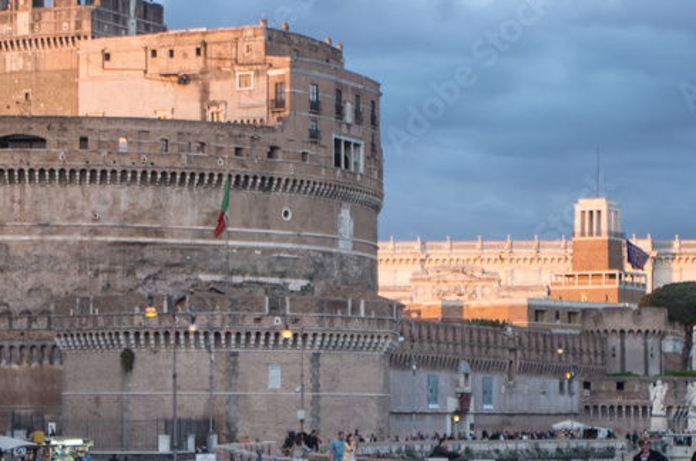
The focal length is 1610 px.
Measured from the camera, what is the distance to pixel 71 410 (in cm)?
7642

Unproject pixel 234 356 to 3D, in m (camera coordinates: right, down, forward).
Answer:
(-5.20, 5.76, 73.54)

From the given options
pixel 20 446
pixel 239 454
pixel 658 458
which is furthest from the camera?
pixel 20 446

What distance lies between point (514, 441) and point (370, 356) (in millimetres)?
8012

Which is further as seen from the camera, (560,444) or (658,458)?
(560,444)

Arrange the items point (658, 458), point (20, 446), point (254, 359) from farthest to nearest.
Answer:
point (254, 359), point (20, 446), point (658, 458)

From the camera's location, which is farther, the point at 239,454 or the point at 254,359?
the point at 254,359

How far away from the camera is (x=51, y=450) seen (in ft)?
208

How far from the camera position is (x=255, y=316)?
73596 millimetres

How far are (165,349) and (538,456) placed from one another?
17.9 m

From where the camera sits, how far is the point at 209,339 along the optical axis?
7315 centimetres

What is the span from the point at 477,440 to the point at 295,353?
9.40m

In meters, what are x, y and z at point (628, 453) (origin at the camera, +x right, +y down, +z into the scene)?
(12.07, 9.59, 68.88)

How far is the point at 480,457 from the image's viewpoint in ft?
211

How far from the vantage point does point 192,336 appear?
73226 mm

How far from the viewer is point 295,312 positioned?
75.1 meters

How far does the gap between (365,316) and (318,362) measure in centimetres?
358

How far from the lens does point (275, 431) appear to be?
7418 cm

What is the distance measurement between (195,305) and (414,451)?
59.0 ft

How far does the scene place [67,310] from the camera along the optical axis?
77.9 meters

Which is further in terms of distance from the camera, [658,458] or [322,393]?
[322,393]

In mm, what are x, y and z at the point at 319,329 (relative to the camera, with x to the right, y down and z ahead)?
(-1326, 4618, 75028)

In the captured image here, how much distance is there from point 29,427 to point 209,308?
1198cm
